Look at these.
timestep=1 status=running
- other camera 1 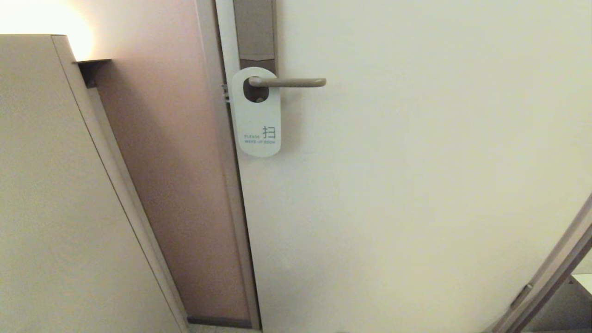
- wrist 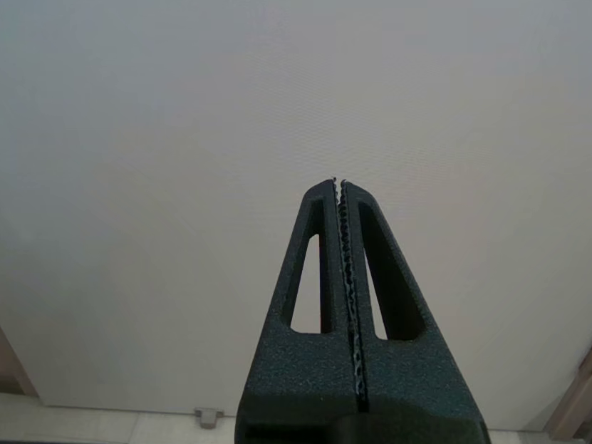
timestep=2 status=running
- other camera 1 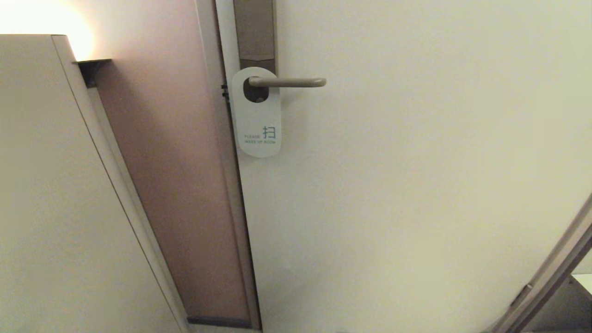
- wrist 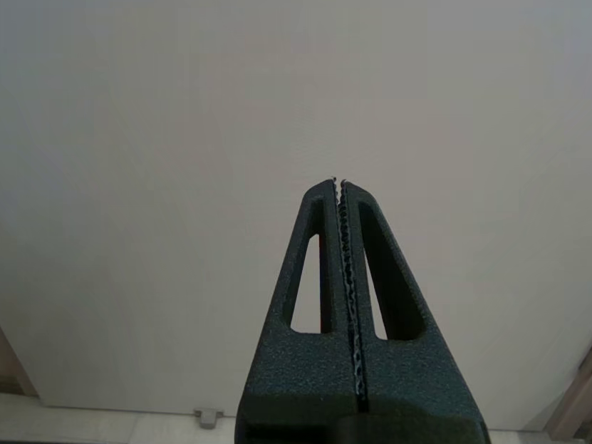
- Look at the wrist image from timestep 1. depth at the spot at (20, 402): 86.6 centimeters
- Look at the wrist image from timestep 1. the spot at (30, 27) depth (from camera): 43.7 centimeters
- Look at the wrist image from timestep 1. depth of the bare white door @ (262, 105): 46.6 centimeters
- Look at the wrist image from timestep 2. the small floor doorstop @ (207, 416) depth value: 81.5 centimeters
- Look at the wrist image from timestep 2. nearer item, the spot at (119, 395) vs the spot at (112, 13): the spot at (112, 13)
